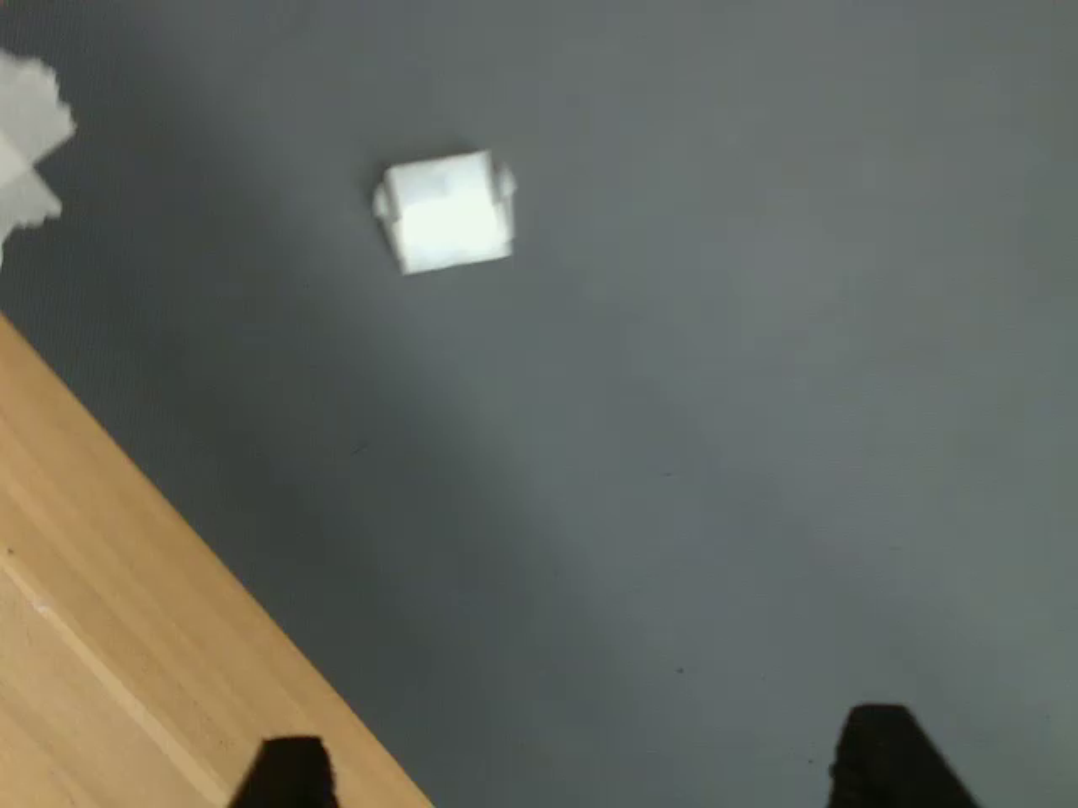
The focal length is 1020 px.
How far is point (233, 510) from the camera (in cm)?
27.7
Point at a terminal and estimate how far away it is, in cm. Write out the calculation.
Location: (447, 209)
Opposite edges: (379, 223), (513, 200)
Size in pixels = sqrt((513 - 379)^2 + (223 - 200)^2) = 136 px
True size: about 3.4 cm
Depth = focal length * true size / size in pixels = 1020 * 3.4 / 136 = 25.5 cm
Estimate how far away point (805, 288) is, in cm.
27.2
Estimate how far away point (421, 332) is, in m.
0.268
